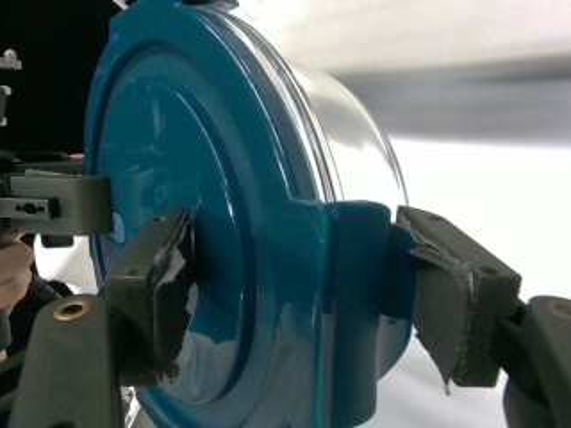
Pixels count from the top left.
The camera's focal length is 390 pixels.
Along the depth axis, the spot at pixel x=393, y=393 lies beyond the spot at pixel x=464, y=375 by 5.4in.
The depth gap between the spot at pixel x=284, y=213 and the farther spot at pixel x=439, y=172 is 6.6in.
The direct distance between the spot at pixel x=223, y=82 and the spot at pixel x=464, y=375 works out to 2.9in.
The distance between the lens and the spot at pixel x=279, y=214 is 3.0in.
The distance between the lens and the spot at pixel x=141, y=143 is 4.9in.
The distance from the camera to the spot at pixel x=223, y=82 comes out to 3.4in.
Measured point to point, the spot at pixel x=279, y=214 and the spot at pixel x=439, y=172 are 7.6in apart.
